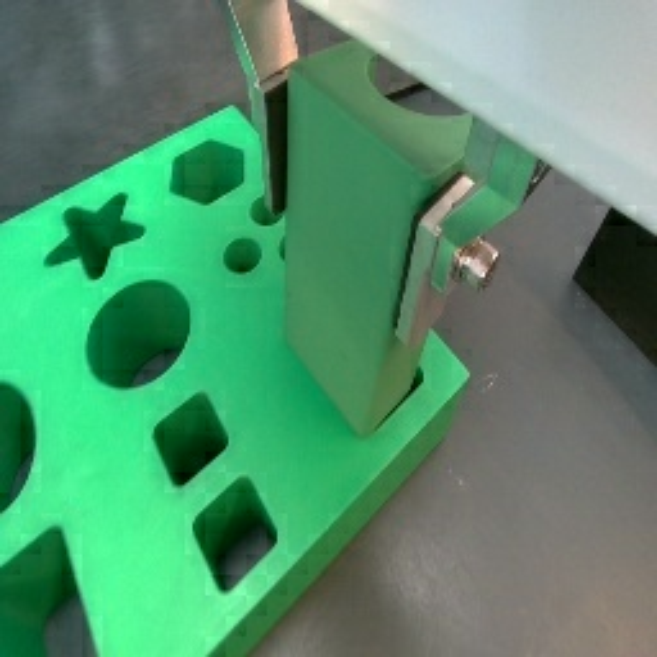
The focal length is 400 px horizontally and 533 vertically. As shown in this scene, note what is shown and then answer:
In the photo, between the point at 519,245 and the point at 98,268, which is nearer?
the point at 98,268

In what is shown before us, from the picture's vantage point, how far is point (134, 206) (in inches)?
9.84

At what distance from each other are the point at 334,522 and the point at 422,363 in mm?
72

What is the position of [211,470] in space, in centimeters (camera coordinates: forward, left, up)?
(17.3, 4.7, -4.5)

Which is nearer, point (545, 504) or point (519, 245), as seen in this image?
point (545, 504)

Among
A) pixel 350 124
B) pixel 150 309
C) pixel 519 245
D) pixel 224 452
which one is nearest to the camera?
pixel 350 124

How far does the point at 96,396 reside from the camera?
189 mm

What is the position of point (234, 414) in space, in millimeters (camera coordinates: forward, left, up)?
(185, 39, -29)

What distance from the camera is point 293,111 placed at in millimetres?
133

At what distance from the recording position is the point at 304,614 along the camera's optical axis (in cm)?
19.1

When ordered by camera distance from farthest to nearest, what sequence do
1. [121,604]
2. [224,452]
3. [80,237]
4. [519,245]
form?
[519,245], [80,237], [224,452], [121,604]

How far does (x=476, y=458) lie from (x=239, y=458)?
0.13 m

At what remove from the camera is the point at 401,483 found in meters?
0.21

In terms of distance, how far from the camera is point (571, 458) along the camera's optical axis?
0.23 metres

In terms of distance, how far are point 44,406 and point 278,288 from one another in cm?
11.9

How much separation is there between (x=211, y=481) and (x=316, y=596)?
7.1 cm

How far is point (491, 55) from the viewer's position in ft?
0.21

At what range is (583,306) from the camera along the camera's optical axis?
27.8 centimetres

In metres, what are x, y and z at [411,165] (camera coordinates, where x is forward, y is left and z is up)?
(0.107, -0.024, 0.033)

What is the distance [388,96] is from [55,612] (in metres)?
0.39

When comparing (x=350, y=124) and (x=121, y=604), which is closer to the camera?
(x=350, y=124)

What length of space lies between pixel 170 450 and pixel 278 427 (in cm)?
5.7

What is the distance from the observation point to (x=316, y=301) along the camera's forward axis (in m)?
0.16
